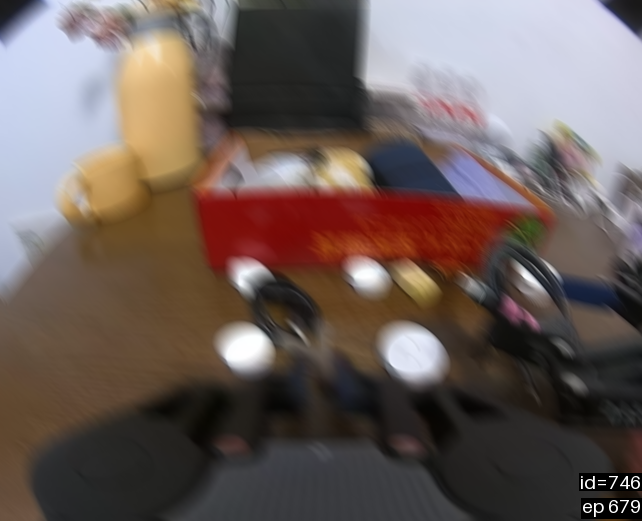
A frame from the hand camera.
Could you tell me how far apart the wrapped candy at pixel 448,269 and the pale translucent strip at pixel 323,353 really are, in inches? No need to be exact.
approx. 5in
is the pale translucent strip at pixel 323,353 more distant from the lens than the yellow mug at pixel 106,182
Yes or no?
no
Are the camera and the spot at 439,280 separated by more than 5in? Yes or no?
yes
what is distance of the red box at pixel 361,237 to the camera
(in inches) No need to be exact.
approx. 9in
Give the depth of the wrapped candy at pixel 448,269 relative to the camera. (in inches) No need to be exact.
approx. 9in
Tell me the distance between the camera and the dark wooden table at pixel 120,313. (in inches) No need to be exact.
approx. 8in
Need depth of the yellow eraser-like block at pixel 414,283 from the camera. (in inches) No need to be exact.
approx. 9in
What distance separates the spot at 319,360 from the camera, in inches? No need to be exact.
approx. 7in
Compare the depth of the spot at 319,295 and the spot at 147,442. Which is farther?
the spot at 319,295
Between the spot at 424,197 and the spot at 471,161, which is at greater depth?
the spot at 471,161
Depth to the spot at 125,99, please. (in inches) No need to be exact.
approx. 12in
